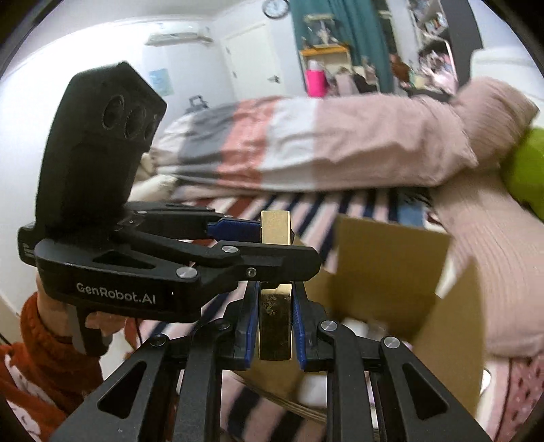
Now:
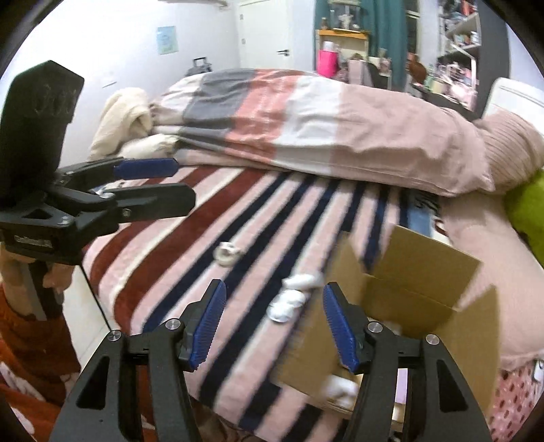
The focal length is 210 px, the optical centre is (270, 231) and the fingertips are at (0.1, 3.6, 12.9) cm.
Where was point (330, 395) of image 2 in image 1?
[307, 399]
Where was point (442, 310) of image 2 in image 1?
[423, 301]
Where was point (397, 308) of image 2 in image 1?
[375, 304]
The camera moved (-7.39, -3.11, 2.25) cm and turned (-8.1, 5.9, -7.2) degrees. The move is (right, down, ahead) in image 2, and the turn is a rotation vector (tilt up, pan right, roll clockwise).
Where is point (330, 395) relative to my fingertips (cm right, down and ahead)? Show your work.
Same point in image 1: (307, 399)
Lens distortion: too large to triangulate
Estimated depth ≈ 19.4 cm
Right of the camera ≈ 7.4 cm
Down from the camera ≈ 20.4 cm
Offset = (right, down, depth) - fingertips = (7.4, 20.4, 19.4) - (0.1, 3.6, 12.9) = (7.3, 16.8, 6.5) cm
If I closed now, would that point be between the fingertips? no
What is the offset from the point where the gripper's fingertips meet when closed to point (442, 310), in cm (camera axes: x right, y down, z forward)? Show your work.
Same point in image 1: (423, 301)
Lens distortion: too large to triangulate
Estimated depth ≈ 18.3 cm
Right of the camera ≈ 21.6 cm
Down from the camera ≈ 9.9 cm
Offset = (right, down, depth) - fingertips = (21.6, 9.9, 18.3) - (0.1, 3.6, 12.9) = (21.5, 6.3, 5.4) cm
If I closed now, would that point be between the fingertips? no
